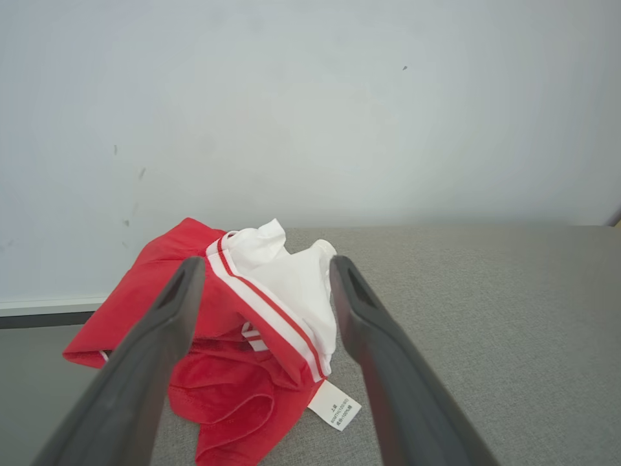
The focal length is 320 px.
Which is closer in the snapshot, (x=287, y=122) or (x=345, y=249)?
(x=345, y=249)

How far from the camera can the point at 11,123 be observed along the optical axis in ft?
1.150

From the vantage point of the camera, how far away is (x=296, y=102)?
43.9 cm

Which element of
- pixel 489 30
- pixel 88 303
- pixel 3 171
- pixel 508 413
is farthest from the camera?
pixel 88 303

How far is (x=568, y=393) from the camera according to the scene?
10.94 inches

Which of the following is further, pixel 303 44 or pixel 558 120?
pixel 558 120

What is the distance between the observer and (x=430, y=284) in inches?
14.33

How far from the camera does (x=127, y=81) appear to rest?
1.200 feet

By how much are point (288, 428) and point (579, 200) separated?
2.718 feet

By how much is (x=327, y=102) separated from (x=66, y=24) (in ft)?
1.046

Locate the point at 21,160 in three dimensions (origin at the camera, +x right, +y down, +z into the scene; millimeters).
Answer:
(-384, -99, 377)

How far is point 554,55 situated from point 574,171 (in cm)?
27.4

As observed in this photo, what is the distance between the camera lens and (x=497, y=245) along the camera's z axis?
477 mm

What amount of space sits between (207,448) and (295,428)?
0.062m

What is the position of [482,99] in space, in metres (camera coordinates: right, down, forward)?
(0.258, -0.201, 0.507)

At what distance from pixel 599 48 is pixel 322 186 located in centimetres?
46.3

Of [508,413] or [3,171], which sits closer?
[508,413]

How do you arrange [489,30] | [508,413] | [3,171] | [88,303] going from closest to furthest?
[508,413], [3,171], [489,30], [88,303]

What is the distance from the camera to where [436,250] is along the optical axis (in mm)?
432

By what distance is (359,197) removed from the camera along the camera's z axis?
567mm

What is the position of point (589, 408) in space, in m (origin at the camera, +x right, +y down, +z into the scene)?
(0.242, 0.152, 0.269)

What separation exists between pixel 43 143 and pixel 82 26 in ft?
0.511

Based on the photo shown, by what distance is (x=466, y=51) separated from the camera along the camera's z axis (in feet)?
1.495
